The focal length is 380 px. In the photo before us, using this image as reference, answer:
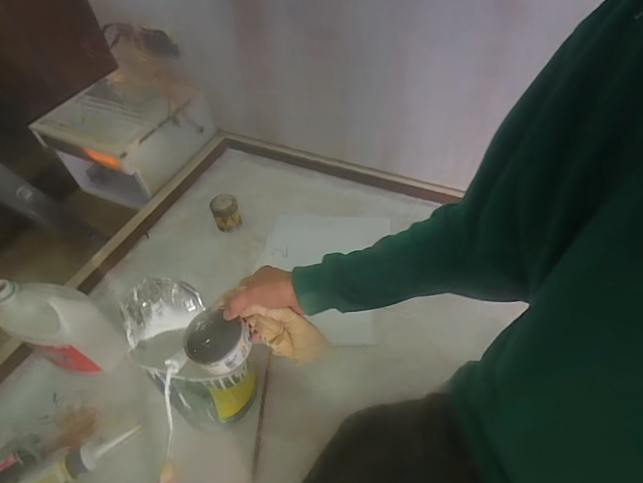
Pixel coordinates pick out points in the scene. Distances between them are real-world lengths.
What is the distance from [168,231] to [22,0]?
0.980 metres

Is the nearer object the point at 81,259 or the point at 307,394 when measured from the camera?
the point at 307,394

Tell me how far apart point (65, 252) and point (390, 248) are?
1.682 metres

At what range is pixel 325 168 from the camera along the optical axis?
124.3 centimetres

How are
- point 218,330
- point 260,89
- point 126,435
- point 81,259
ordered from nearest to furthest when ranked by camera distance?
1. point 218,330
2. point 126,435
3. point 260,89
4. point 81,259

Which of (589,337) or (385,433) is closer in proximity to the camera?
(589,337)

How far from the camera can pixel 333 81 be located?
106.7 cm

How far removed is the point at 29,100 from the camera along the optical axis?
171.9 cm

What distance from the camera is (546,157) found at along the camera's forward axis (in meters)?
0.229

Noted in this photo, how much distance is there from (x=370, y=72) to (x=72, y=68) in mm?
1119

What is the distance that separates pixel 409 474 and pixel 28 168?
2.461 m

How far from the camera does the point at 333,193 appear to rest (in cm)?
118.6

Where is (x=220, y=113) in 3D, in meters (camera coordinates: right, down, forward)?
(-0.318, -0.406, 1.216)

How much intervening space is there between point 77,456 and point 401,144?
3.727 feet

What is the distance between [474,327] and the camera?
80.2cm

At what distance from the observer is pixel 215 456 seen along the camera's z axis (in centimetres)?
72.1

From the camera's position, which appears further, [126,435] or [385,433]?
[126,435]

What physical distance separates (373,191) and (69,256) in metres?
1.367

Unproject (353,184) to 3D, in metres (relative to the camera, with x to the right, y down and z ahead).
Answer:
(0.102, -0.180, 1.215)

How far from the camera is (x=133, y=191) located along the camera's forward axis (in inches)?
55.74

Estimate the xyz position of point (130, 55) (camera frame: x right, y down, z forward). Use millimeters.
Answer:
(-550, -539, 1114)

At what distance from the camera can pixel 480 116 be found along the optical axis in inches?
35.04

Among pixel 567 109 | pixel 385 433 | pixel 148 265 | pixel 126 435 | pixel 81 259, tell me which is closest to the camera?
pixel 567 109
